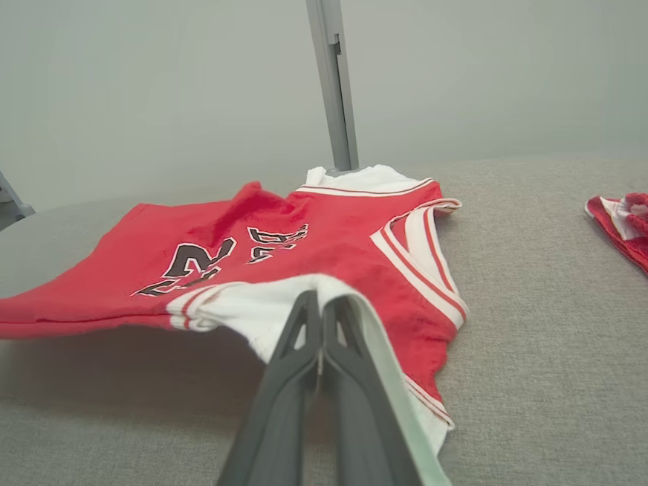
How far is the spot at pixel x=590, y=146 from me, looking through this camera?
71.6 centimetres.
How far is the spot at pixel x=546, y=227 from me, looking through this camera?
32.0 centimetres.
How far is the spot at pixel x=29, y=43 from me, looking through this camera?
80.6 centimetres.
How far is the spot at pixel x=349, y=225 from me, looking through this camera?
33.3 centimetres.
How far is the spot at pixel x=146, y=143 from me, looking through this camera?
90.0 centimetres.
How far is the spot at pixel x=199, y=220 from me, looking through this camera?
39.7 centimetres.
